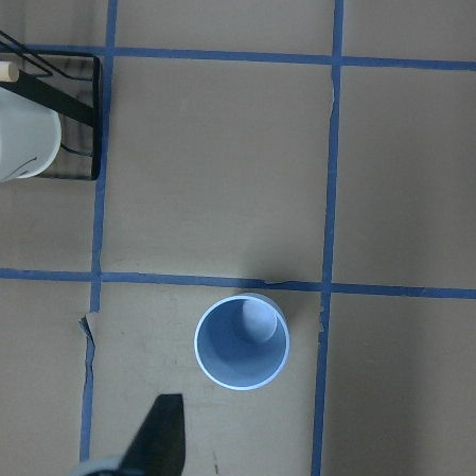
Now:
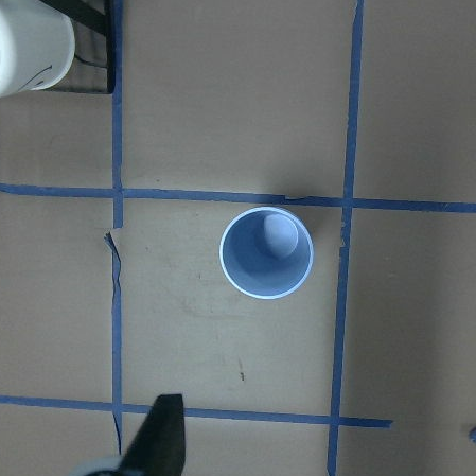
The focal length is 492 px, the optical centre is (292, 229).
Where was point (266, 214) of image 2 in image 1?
[244, 300]
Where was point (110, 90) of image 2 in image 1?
[94, 177]
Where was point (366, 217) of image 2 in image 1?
[344, 302]
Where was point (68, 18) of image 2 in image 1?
[55, 113]
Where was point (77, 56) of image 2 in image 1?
[64, 146]
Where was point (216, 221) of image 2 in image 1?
[194, 305]
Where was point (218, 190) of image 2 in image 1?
[197, 274]
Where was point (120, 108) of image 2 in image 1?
[103, 194]
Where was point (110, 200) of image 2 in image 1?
[88, 284]
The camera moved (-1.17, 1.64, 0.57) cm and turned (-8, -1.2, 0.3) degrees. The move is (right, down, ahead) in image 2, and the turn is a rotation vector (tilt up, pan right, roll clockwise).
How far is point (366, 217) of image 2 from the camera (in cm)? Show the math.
Same point in image 1: (344, 302)
Lens distortion: small
With the camera's turn undone = (344, 302) rotated by (8, 1.2, -0.3) degrees = (354, 233)
Parallax in y = 233 - 217 = 16 px
Pixels from centre = 233 - 229 = 4 px
Depth = (focal length * move down - pixels from centre * move ahead) / parallax = (492 * 1.64 - 4 * 0.57) / 16 = (806.88 - 2.28) / 16 = 804.6 / 16 = 50.3 cm
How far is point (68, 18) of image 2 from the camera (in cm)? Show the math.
Same point in image 1: (55, 113)
Lens distortion: small
With the camera's turn undone = (55, 113) rotated by (8, 1.2, -0.3) degrees = (57, 40)
Parallax in y = 40 - 18 = 22 px
Pixels from centre = 40 - 229 = -189 px
Depth = (focal length * move down - pixels from centre * move ahead) / parallax = (492 * 1.64 - (-189) * 0.57) / 22 = (806.88 - (-107.73)) / 22 = 914.61 / 22 = 41.6 cm
